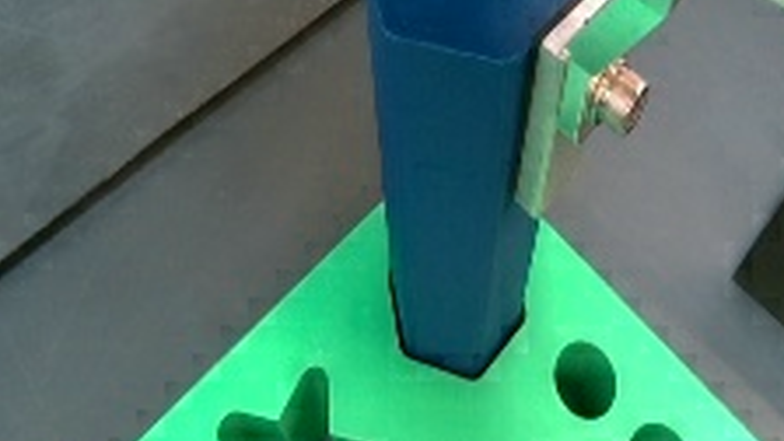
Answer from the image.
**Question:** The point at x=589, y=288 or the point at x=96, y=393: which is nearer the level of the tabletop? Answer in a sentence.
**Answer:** The one that's lower is the point at x=96, y=393.

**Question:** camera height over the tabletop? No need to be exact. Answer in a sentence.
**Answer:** The camera is 23 cm above the tabletop.

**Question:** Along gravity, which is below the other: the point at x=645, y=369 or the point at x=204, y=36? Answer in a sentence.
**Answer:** The one that's lower is the point at x=204, y=36.

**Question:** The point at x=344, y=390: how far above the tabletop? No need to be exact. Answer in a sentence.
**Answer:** The point at x=344, y=390 is 5 cm above the tabletop.

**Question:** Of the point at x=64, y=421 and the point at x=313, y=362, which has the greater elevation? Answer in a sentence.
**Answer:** Of the point at x=64, y=421 and the point at x=313, y=362, the point at x=313, y=362 is higher.

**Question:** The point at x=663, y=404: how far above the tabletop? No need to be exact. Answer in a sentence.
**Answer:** Relative to the tabletop, the height of the point at x=663, y=404 is 5 cm.

